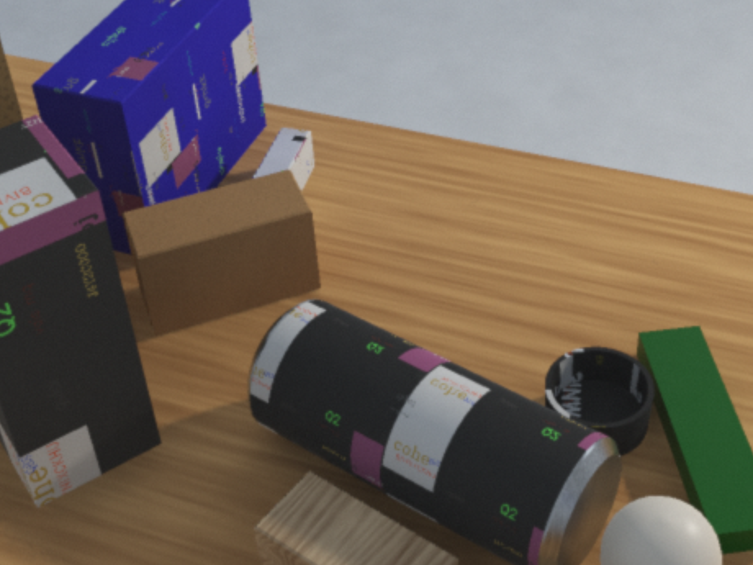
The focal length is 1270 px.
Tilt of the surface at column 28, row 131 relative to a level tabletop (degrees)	0 deg
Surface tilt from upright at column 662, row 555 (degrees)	56 deg
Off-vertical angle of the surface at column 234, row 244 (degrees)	0 deg
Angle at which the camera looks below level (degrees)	43 deg
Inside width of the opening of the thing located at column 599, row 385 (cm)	4 cm
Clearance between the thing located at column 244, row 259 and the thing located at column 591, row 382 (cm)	12 cm
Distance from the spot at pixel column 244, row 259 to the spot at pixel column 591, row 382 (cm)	15 cm
